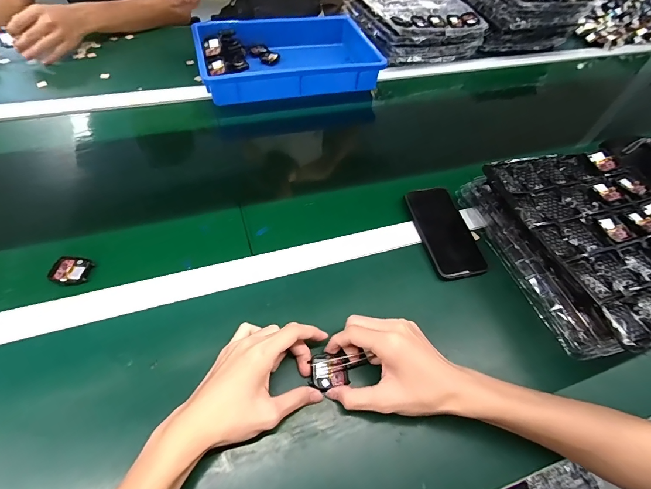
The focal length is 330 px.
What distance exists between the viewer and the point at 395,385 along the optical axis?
34.1cm

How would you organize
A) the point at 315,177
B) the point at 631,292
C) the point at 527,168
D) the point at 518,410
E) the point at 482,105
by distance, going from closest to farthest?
the point at 518,410, the point at 631,292, the point at 527,168, the point at 482,105, the point at 315,177

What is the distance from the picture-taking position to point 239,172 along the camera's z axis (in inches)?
55.16

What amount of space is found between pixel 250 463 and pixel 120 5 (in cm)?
94.4

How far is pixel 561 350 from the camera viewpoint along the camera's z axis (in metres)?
0.43

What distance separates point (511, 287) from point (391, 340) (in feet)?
0.77

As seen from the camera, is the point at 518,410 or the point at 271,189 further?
the point at 271,189

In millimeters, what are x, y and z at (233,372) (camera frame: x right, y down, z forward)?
(-86, 119, 313)

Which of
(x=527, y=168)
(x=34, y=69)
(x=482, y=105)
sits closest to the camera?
(x=527, y=168)

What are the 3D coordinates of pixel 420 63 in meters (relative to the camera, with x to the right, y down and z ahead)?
(0.232, -0.443, 0.819)

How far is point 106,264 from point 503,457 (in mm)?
523

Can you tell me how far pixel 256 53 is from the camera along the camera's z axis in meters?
0.78

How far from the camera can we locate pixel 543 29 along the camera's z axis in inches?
34.94

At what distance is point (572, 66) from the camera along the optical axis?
1117 mm

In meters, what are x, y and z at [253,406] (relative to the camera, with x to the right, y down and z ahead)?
(-0.068, 0.153, 0.317)

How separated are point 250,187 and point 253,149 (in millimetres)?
185

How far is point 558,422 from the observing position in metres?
0.32

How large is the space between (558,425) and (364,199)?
1.266 feet

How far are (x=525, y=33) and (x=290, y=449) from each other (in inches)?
43.06

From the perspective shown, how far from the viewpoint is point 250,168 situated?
1392mm

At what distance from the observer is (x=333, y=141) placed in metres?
1.30

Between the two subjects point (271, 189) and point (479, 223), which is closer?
point (479, 223)

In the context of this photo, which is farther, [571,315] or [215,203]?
[215,203]
